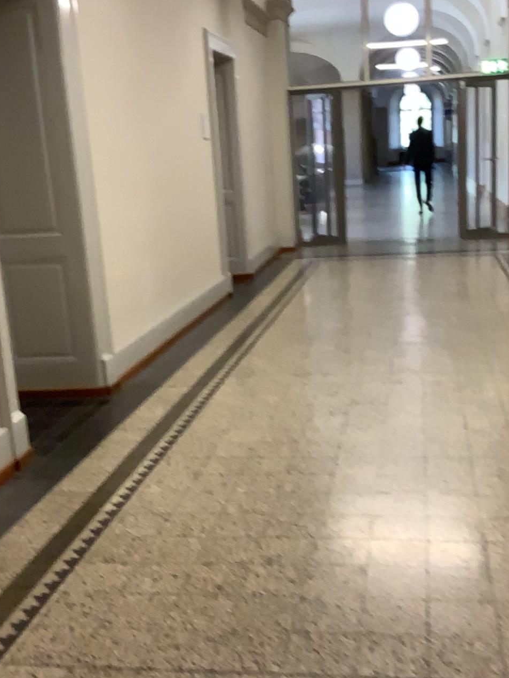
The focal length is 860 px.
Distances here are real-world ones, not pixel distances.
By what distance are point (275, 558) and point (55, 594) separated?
741 millimetres

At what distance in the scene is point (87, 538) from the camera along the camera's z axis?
3244 millimetres

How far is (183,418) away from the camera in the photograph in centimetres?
459

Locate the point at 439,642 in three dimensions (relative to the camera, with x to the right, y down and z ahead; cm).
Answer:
(52, 86, 242)

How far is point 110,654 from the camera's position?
250cm

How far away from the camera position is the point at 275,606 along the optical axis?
268 centimetres

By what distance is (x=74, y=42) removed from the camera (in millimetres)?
4794

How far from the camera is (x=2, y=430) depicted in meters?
3.88

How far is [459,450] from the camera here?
3843mm

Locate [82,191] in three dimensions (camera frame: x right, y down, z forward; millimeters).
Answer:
(-982, -850, 4956)

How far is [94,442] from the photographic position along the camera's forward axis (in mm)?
4328

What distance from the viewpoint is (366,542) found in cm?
305

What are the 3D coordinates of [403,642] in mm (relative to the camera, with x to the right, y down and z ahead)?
(423, 865, 2436)
